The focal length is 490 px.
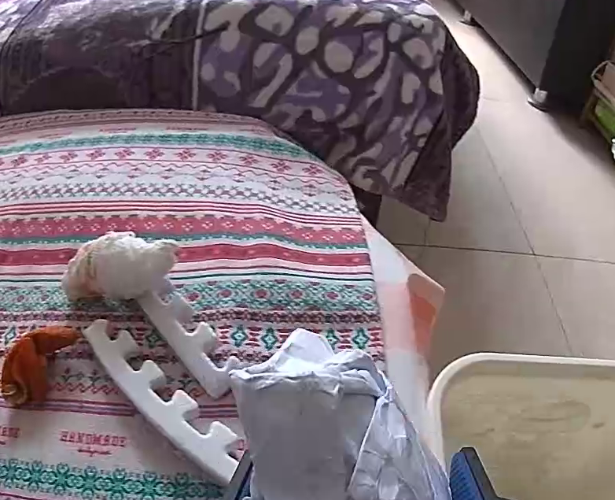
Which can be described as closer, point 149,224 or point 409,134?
point 149,224

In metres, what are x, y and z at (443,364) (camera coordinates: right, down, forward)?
(0.171, 0.142, 0.582)

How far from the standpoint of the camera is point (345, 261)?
33.2 cm

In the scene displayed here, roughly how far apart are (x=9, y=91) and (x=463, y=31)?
1.522 metres

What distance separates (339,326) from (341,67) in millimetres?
322

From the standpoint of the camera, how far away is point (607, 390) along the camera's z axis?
28.8 cm

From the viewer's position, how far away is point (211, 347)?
0.857 feet

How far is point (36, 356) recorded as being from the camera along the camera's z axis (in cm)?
24.7

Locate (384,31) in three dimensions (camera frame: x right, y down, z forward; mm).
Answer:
(78, -244, 494)

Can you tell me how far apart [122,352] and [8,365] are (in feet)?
0.239

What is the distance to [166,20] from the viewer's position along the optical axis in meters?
0.488

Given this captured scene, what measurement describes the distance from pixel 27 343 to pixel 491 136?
3.294 ft

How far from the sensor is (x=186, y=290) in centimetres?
30.6

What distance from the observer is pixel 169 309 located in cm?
27.5

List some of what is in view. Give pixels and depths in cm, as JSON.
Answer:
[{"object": "purple-quilted bed", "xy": [134, 20], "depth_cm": 48.7}, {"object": "striped tablecloth", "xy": [71, 194], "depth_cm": 36.3}, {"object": "crumpled grey-blue paper wad", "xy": [355, 493], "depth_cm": 8.1}, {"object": "white bin", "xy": [593, 466], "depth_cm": 34.8}, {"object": "brown scrap", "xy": [36, 355], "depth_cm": 24.7}]

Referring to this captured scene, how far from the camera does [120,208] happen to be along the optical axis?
354 millimetres

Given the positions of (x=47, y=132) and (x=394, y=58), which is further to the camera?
(x=394, y=58)

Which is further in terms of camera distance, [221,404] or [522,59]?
[522,59]
